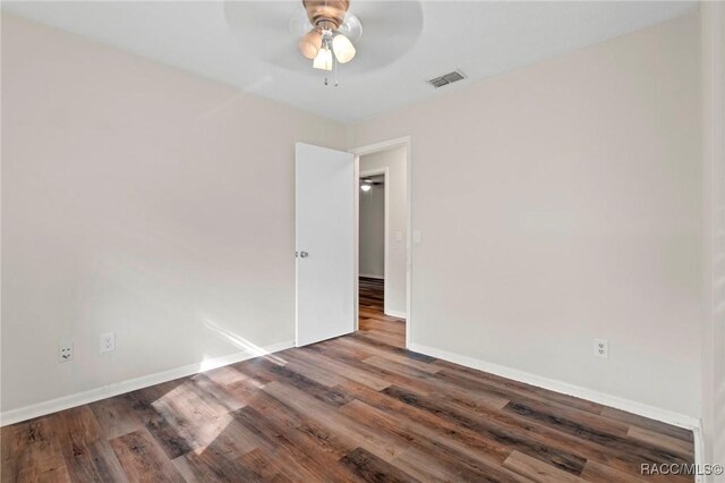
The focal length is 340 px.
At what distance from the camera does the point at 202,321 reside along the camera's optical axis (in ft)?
9.32

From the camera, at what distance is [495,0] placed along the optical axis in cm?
188

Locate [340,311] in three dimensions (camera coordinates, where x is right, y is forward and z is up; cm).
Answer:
(-25, 380, -77)

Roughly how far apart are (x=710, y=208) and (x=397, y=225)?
3705 mm

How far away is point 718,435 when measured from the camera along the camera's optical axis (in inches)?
44.3

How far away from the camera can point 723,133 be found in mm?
940

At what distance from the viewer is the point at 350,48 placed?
76.7 inches

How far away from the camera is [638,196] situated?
2143 millimetres

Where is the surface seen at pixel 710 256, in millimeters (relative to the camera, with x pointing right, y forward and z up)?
(1395, 1367, -61)

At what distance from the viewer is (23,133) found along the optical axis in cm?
205

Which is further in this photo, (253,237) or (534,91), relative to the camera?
(253,237)

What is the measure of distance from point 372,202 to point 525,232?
6189 mm

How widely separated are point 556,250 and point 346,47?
198 cm

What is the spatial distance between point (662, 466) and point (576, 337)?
852 mm

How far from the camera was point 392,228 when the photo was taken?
4969 mm

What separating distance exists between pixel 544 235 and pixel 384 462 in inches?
74.2

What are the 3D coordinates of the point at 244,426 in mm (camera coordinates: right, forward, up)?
(-698, 2012, -1092)

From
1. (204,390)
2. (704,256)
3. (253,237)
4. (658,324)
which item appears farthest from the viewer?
(253,237)

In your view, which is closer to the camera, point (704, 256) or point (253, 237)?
point (704, 256)

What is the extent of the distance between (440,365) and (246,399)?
5.27ft

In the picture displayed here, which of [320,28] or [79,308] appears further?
[79,308]

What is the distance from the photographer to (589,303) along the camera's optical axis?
2.34 meters

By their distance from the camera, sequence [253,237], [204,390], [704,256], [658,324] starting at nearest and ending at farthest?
[704,256], [658,324], [204,390], [253,237]
